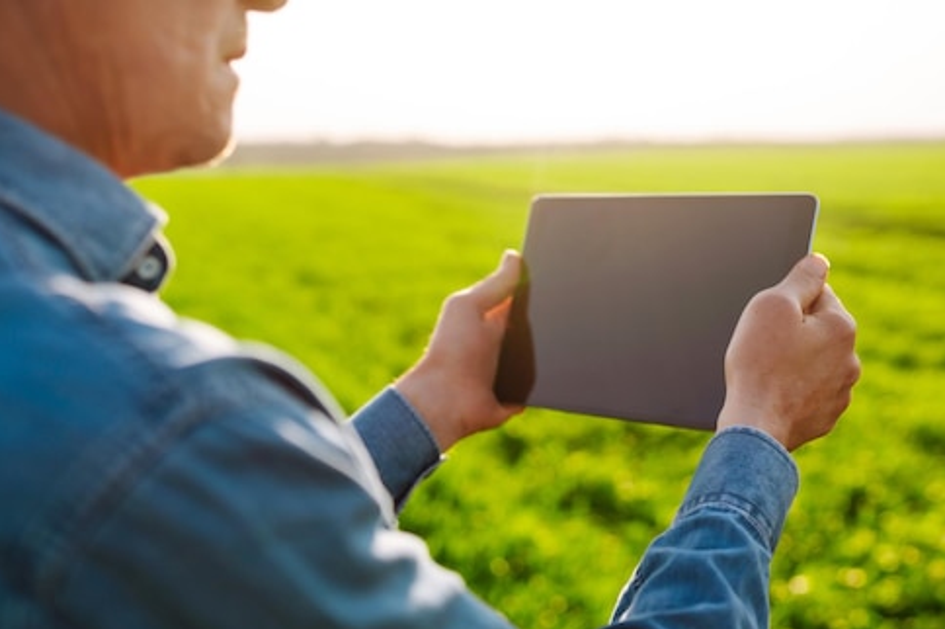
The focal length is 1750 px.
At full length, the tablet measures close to 27cm.
